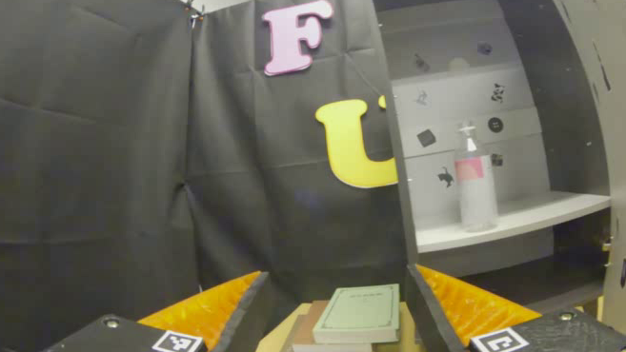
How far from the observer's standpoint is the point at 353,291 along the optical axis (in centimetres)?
86.3

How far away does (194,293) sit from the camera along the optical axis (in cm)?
108.5

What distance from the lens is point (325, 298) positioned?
3.410 feet

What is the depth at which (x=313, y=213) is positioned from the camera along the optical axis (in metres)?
1.06

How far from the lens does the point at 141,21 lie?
0.98m

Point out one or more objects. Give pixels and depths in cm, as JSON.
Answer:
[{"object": "cabinet shelf", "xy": [540, 214], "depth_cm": 43.7}, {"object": "bottle", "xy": [475, 179], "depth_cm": 45.2}]

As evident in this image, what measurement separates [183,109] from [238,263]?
0.76 metres

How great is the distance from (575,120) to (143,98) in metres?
1.34

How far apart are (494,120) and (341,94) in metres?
0.57

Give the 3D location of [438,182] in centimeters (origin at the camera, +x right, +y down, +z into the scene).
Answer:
(30.5, 2.6, 70.2)

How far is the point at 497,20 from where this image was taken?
0.63 m

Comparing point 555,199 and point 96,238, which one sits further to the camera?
point 96,238

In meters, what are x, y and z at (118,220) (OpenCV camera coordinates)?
(-0.637, 0.198, 0.852)

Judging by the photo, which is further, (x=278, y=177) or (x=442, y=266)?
(x=278, y=177)

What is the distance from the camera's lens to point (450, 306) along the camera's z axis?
109mm

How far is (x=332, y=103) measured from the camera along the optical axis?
1.06 m

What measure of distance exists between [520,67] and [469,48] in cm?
15.8

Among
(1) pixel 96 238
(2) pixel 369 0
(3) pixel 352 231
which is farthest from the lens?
(3) pixel 352 231
